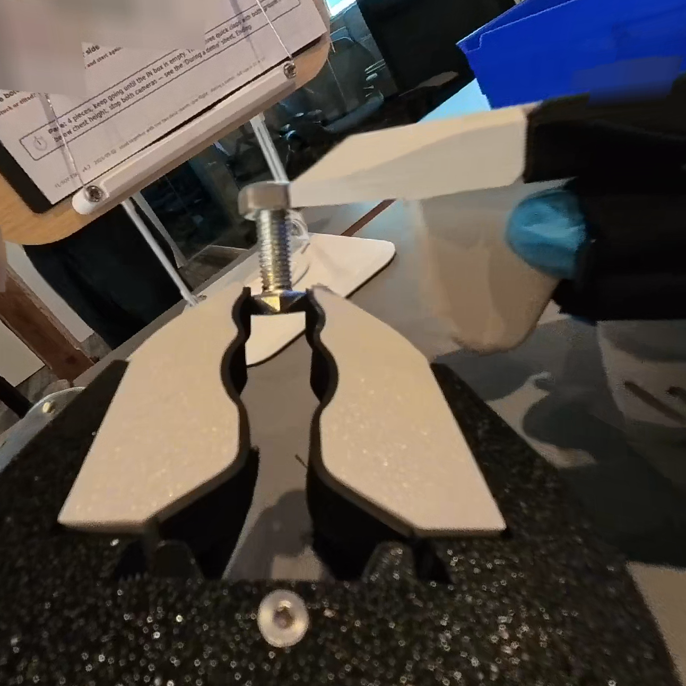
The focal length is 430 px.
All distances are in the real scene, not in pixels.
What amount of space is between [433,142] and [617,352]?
0.482 feet

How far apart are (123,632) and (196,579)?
0.01 m

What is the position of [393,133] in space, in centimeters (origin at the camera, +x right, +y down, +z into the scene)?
(1.1, -5.1, 10.4)

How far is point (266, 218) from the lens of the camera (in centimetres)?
11.7

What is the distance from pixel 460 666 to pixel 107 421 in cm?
6.4

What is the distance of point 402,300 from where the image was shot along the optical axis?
1.000 ft

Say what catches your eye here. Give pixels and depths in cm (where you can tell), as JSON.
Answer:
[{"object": "white base plate", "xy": [348, 261], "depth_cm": 38.2}, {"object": "instruction sheet", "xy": [78, 20]}, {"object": "silver bolt", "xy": [274, 251], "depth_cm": 12.0}, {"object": "nut", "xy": [264, 197], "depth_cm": 11.3}]

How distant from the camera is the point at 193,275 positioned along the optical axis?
3.33 metres

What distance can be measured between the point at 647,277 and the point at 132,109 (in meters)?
0.34

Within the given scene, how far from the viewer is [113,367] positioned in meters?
0.09

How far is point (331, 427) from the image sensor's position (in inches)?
3.17

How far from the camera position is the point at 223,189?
3.57 metres

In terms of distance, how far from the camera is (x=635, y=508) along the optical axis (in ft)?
0.51

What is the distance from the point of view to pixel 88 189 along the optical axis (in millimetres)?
274

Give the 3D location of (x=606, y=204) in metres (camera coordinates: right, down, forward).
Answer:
(0.053, -0.029, 0.097)
